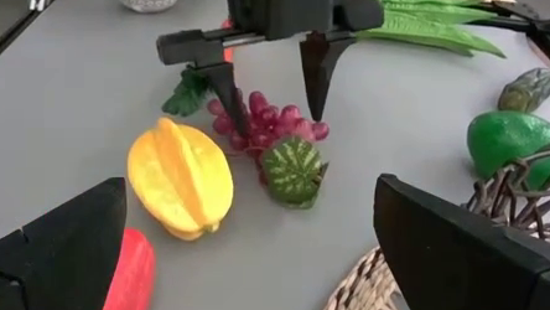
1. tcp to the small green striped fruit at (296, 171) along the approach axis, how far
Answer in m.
0.187 meters
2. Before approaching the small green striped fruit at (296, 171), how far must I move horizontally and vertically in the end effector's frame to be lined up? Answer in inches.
1.9 inches right / 3.4 inches down
